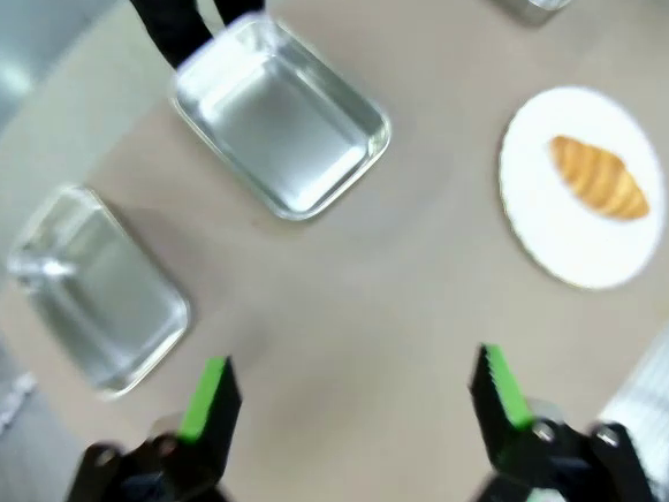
Input: How far is point (461, 170) from me, looking through this camera?
Output: 40.2 cm
Input: Next, the distance between point (51, 174) and point (240, 316).
Output: 137.0 cm
Input: Point (240, 316) is how far from the camera?
Output: 38.9 cm
Input: What distance is point (340, 23) from the camera at?
Output: 40.8 cm
Input: Say which is nearer to the lens: point (82, 214) or point (51, 174).
Output: point (82, 214)
Input: Quick one: depth of point (66, 160)?
Output: 130.0 cm
Input: Looking at this photo, what's the depth of point (265, 51)?
Output: 38.5 cm
